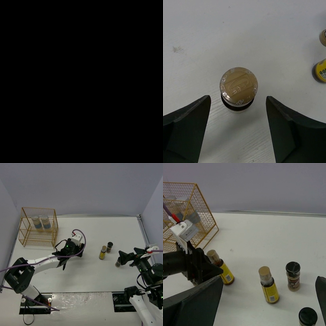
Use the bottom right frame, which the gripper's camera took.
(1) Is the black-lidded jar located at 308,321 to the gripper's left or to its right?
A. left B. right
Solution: B
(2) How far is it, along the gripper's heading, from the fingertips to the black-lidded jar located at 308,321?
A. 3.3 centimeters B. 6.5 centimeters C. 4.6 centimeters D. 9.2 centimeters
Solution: A
